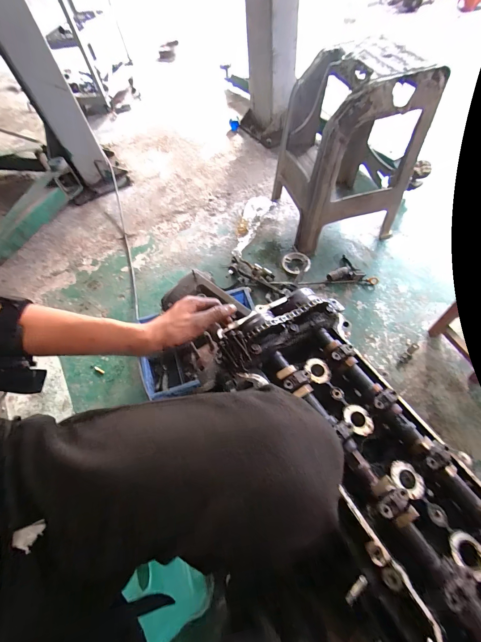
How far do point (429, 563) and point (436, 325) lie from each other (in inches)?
36.75

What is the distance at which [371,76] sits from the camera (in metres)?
0.835

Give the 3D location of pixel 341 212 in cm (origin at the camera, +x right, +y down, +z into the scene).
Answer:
(41.8, -45.0, 113.8)

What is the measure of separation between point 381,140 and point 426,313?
36.00 inches

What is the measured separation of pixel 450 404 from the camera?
892mm

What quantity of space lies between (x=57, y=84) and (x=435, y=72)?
4.992ft

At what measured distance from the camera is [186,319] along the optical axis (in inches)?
13.98

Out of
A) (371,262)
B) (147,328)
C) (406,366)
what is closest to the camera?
(147,328)

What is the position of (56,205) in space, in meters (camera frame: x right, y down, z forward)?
(-1.025, -0.643, 1.532)

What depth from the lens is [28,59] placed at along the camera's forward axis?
1.162 m

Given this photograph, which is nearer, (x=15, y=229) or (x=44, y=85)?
(x=44, y=85)

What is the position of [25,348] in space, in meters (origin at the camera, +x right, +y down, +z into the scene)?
(-0.242, 0.030, 0.308)

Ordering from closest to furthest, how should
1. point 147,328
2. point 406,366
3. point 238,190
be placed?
point 147,328 → point 406,366 → point 238,190

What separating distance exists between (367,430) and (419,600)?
0.170 metres

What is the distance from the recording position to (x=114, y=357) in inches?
42.96

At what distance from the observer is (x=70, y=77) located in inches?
79.75

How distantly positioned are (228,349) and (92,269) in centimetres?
118.5

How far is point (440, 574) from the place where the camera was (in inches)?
11.29

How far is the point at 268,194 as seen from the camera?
151.1 centimetres

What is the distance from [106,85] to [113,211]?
126.0 centimetres

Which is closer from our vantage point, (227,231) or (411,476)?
(411,476)

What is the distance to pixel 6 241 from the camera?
1.463m

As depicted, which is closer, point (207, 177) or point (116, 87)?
point (207, 177)
